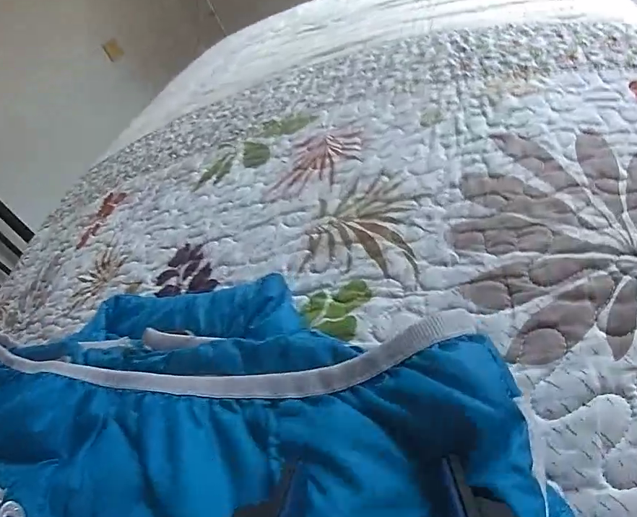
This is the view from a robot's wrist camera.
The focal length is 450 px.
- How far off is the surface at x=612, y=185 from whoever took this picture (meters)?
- 0.209 m
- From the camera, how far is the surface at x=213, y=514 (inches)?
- 5.1 in
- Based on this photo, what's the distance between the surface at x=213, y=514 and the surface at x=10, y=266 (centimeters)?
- 126.1 cm
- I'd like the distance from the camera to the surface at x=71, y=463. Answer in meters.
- 0.170 m
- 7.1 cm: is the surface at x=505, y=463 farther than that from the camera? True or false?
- true
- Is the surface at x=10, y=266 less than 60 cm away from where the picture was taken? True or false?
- false
